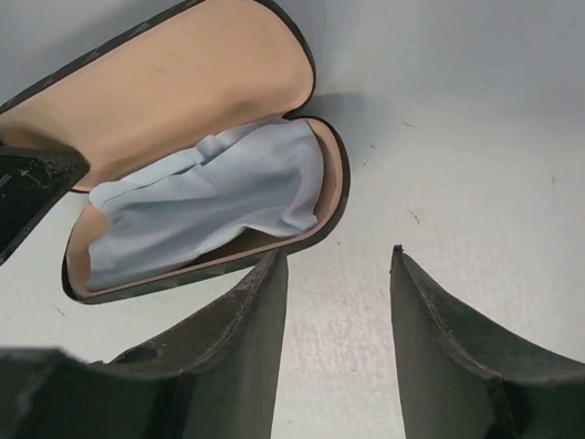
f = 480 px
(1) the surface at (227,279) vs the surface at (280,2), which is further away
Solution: the surface at (227,279)
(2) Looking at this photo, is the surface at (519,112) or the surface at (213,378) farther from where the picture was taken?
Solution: the surface at (519,112)
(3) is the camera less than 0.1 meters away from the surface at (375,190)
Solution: no
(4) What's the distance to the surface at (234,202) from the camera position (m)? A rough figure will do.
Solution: approx. 0.22 meters
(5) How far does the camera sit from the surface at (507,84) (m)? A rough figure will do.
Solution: approx. 0.18 meters
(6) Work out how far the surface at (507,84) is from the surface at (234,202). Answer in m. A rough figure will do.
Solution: approx. 0.13 meters
